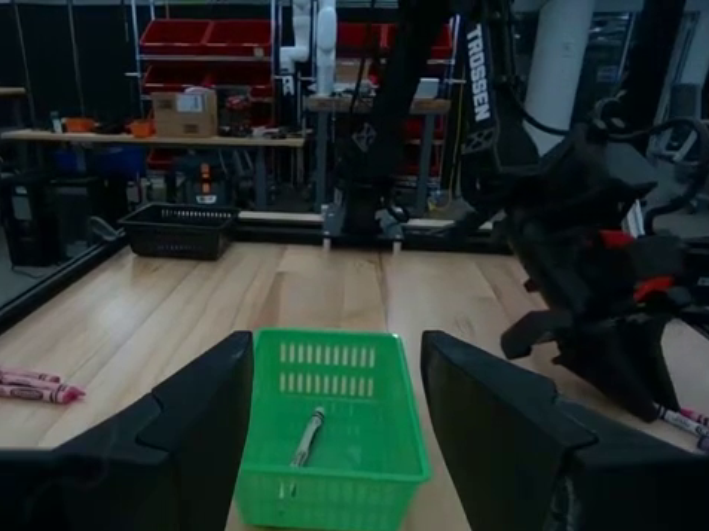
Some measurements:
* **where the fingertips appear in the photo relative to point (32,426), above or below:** above
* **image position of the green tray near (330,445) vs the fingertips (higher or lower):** lower
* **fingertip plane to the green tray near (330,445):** 7 in
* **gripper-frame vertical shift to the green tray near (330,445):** down 7 in
